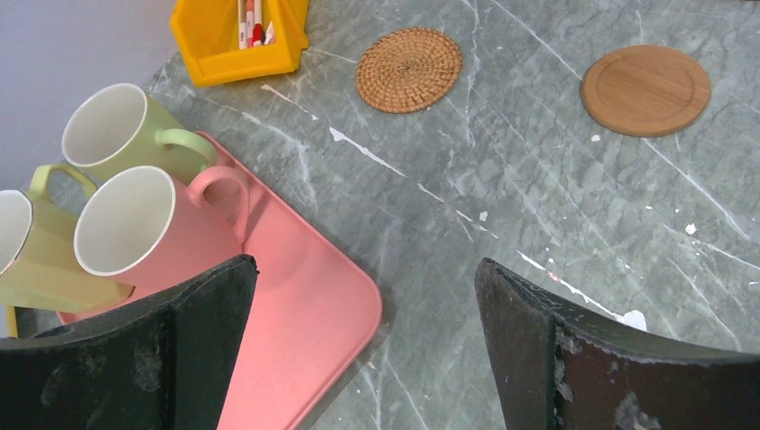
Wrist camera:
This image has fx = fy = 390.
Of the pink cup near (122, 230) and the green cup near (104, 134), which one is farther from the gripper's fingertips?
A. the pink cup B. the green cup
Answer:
B.
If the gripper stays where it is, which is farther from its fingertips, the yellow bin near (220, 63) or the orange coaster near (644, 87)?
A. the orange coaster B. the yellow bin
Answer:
B.
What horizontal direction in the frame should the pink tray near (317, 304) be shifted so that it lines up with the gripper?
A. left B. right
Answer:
B.
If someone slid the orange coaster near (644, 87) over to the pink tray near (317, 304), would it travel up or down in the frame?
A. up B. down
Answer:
B.
